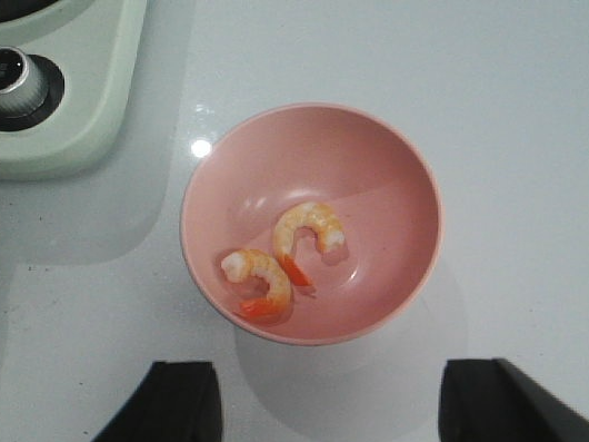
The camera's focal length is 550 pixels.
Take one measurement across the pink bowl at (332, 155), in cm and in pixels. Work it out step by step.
Real size ~ 13.4 cm
Opposite edges: (181, 224), (441, 224)
Size in pixels = 441 - 181 = 260 px
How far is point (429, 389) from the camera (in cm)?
31.3
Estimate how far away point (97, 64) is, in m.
0.318
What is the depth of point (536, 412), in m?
0.090
